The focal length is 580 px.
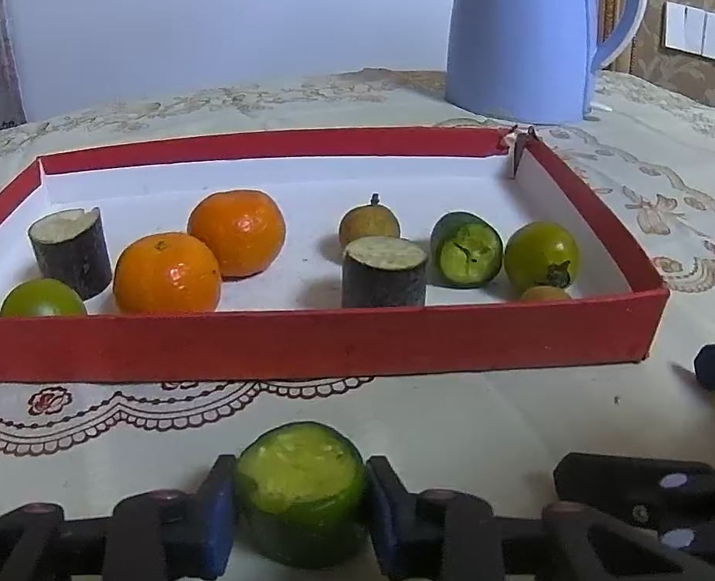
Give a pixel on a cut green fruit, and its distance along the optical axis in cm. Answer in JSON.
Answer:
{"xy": [303, 505], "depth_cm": 12.4}

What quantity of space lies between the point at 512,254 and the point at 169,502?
0.189 meters

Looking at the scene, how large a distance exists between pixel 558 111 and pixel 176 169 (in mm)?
371

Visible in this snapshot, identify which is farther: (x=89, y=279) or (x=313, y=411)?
(x=89, y=279)

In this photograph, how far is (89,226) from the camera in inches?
9.21

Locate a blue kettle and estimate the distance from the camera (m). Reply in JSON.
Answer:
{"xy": [524, 3], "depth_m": 0.478}

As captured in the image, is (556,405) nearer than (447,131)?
Yes

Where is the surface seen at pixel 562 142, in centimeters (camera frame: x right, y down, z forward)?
(17.8, -12.9, 47.4)

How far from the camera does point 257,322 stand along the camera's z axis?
0.616 feet

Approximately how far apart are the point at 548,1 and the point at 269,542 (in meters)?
0.519

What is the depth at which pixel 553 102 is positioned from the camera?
0.522 meters

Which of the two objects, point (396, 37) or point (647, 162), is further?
point (396, 37)

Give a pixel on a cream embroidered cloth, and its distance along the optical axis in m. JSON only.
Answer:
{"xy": [594, 427], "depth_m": 0.190}

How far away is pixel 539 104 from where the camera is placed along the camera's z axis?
52.0cm

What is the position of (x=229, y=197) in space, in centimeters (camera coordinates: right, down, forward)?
(-5.7, -4.3, 25.6)

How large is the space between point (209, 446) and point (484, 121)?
1.315 feet

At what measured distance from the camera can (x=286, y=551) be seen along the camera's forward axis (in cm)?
13.2

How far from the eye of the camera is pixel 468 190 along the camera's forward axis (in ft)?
1.149

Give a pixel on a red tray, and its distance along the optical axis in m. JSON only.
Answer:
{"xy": [275, 345], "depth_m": 0.196}

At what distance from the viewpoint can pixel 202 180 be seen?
34.6 cm

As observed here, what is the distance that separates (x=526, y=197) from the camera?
0.341m
